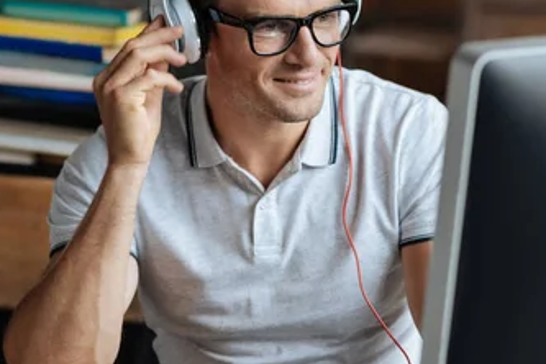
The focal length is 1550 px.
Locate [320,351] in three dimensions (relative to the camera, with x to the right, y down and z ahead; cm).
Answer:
(6, 21, 189)

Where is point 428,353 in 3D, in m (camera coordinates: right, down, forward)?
(0.11, 0.12, 1.08)

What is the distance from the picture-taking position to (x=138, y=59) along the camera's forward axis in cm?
177

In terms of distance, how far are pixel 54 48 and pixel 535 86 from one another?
1.90 metres

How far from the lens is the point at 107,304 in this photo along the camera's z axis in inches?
70.2

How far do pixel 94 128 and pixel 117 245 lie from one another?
1.15 meters

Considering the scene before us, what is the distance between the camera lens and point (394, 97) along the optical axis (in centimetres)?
196

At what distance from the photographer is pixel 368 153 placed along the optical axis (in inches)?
75.5

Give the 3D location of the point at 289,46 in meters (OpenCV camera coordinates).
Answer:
(0.02, -0.16, 1.81)

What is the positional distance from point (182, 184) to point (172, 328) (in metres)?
0.18

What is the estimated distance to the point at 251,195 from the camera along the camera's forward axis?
1905mm

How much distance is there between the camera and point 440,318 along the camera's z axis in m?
1.06

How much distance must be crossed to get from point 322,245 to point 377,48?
1.14 m

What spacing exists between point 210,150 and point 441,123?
294mm

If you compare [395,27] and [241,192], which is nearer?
[241,192]

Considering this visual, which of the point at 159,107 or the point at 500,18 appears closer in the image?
the point at 159,107

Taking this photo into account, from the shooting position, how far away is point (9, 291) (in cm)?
290

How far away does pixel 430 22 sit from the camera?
3.01m

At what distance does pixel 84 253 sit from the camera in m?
1.77

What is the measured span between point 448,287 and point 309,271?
0.83 meters

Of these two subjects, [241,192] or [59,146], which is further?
[59,146]
